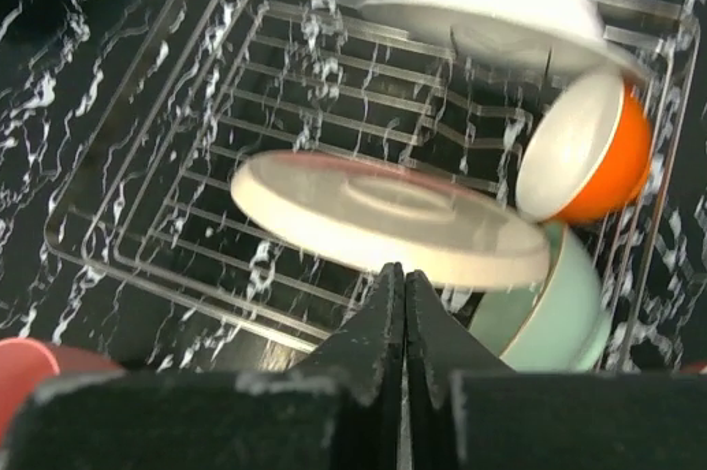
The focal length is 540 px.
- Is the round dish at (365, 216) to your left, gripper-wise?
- yes
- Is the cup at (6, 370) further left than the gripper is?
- yes
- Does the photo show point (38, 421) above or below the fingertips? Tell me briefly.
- In the photo, point (38, 421) is below the fingertips.
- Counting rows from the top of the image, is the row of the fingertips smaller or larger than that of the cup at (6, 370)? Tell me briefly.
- The row number is smaller for the fingertips.
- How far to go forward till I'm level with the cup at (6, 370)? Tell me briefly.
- It's 0.074m.
